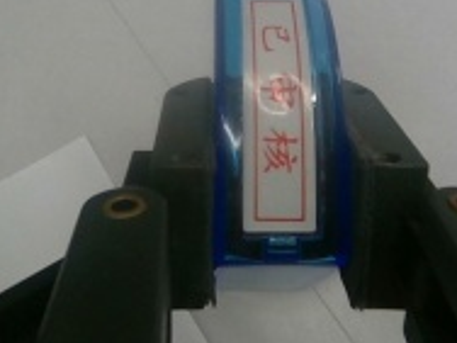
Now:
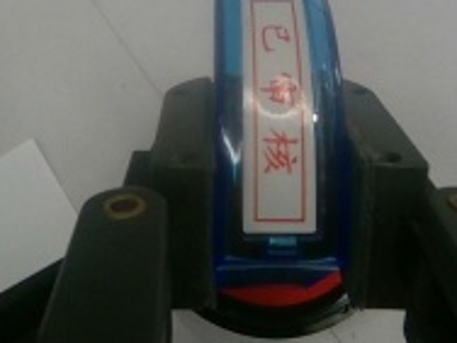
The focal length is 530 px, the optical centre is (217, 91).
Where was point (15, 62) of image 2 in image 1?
[72, 78]
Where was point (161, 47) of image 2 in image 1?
[187, 72]
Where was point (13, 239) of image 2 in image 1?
[69, 211]
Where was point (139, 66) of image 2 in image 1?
[170, 86]
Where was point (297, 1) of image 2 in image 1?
moved
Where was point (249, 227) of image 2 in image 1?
moved
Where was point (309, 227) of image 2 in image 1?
moved
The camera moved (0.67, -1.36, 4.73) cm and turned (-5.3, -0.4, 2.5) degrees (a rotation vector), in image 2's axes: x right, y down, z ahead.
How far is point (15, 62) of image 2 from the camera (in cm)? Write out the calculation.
Same point in image 1: (72, 78)
Lens distortion: small
Without the rotation = (72, 78) rotated by (5.3, 0.4, -2.5) degrees = (74, 35)
Disparity in x = 74 - 15 = 59 px
Pixels from centre = 74 - 217 = -143 px
Depth = (focal length * move right - pixels from centre * move ahead) / disparity = (530 * 0.67 - (-143) * 4.73) / 59 = (355.1 - (-676.39)) / 59 = 1031.49 / 59 = 17.5 cm
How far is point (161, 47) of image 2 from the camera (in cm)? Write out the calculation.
Same point in image 1: (187, 72)
Lens distortion: small
Without the rotation = (187, 72) rotated by (5.3, 0.4, -2.5) degrees = (189, 24)
Disparity in x = 189 - 161 = 28 px
Pixels from centre = 189 - 217 = -28 px
Depth = (focal length * move right - pixels from centre * move ahead) / disparity = (530 * 0.67 - (-28) * 4.73) / 28 = (355.1 - (-132.44)) / 28 = 487.54 / 28 = 17.4 cm
